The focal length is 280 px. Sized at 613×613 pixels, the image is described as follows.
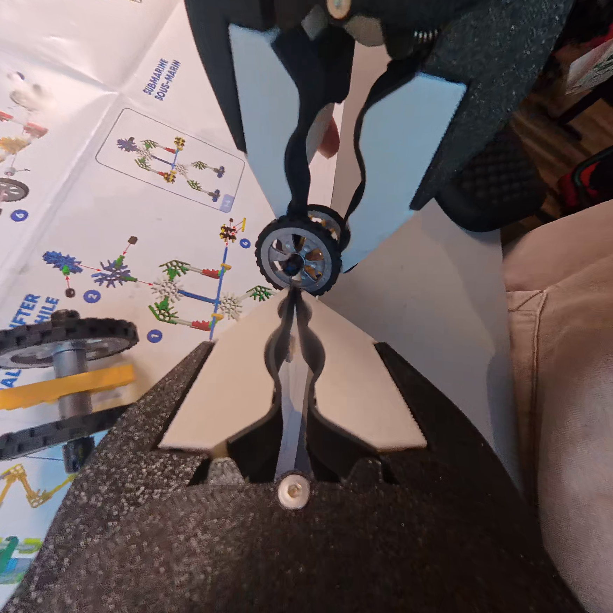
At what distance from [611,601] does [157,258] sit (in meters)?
0.29

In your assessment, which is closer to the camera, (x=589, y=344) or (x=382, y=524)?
(x=382, y=524)

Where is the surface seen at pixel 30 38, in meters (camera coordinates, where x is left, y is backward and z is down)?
(0.157, -0.163, -0.152)

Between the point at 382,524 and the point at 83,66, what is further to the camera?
the point at 83,66

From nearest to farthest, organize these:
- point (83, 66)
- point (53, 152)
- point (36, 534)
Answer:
point (36, 534)
point (53, 152)
point (83, 66)

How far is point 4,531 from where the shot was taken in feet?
0.32

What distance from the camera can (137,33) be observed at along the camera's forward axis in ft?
0.64

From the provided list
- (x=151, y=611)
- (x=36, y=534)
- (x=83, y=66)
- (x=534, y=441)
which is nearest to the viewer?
(x=151, y=611)

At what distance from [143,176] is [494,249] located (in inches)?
11.78

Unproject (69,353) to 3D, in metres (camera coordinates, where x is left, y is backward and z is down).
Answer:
(0.086, -0.100, 0.017)

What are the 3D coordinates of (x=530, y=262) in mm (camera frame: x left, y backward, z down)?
(-213, -271, -40)

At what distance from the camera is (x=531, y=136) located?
1.96 metres

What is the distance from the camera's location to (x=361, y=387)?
0.08 metres

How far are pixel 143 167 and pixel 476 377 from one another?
26.4 centimetres

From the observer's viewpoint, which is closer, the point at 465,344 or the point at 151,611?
the point at 151,611

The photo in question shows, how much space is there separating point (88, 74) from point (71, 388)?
188mm

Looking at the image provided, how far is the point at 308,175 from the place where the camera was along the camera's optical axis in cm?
12.9

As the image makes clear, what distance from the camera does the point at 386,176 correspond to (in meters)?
0.10

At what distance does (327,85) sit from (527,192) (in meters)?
0.30

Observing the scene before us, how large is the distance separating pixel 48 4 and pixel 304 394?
280 millimetres

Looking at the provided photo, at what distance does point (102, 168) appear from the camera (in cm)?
15.5

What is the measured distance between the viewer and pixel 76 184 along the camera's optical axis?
147 mm

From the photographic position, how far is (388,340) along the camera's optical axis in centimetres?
19.2
